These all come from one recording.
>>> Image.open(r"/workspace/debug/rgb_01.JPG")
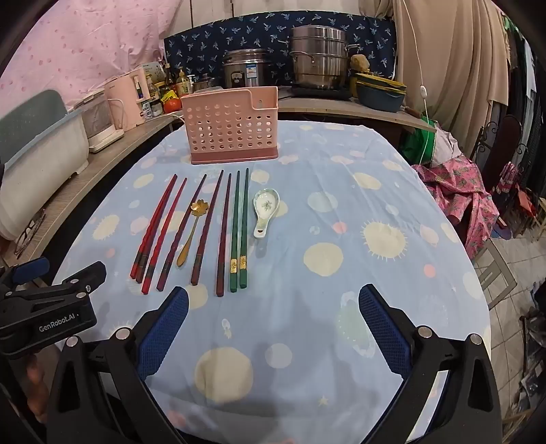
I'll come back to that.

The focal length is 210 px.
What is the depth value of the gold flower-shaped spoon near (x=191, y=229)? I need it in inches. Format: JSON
{"result_in": 11.1}
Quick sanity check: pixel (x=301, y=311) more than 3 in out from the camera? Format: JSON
{"result": true}
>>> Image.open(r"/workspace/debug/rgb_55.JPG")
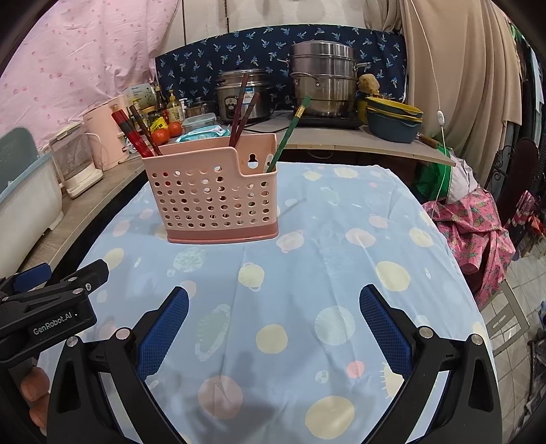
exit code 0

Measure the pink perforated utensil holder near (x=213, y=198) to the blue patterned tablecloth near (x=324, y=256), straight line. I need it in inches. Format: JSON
{"result_in": 6.7}
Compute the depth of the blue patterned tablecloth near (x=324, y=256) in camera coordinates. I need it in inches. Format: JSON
{"result_in": 11.3}
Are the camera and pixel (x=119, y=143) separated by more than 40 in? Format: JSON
{"result": false}
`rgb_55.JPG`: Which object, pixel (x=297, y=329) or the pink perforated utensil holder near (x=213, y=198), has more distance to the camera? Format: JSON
{"result": "pink perforated utensil holder near (x=213, y=198)"}
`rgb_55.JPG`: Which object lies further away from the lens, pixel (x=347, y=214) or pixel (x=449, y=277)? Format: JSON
{"result": "pixel (x=347, y=214)"}
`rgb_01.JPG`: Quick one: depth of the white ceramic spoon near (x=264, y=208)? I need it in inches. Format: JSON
{"result_in": 12.0}
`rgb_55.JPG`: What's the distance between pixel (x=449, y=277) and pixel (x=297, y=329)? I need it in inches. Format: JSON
{"result_in": 9.8}
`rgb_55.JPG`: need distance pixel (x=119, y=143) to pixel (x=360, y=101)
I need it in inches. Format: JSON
{"result_in": 40.2}
